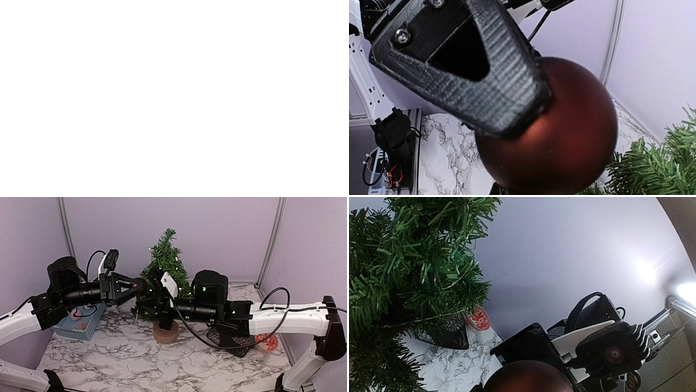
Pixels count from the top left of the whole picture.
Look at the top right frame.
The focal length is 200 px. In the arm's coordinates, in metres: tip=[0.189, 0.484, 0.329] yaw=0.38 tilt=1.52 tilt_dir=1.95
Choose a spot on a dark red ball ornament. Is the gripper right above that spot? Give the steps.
Dark red ball ornament: pixel (566, 135)
Going straight down, the gripper lands at: (504, 189)
Offset right in the picture ≈ 0.013 m
Offset up in the picture ≈ -0.022 m (measured in the arm's xy plane; from this camera angle, the point appears above the landing spot)
Picture right, in the arm's axes = (cos(yaw), sin(yaw)) = (cos(0.38), sin(0.38)) = (0.929, 0.371)
Picture up, in the arm's axes = (-sin(yaw), cos(yaw)) = (-0.371, 0.929)
Move = offset right × picture right + offset up × picture up = 0.013 × (0.929, 0.371) + (-0.022) × (-0.371, 0.929) = (0.020, -0.016) m
Target = tip + move = (0.189, 0.484) + (0.020, -0.016) = (0.209, 0.468) m
Distance to move = √(0.020² + (-0.016)²) = 0.026 m
Lined up (within 0.02 m)? 0.026 ≥ 0.02, so no
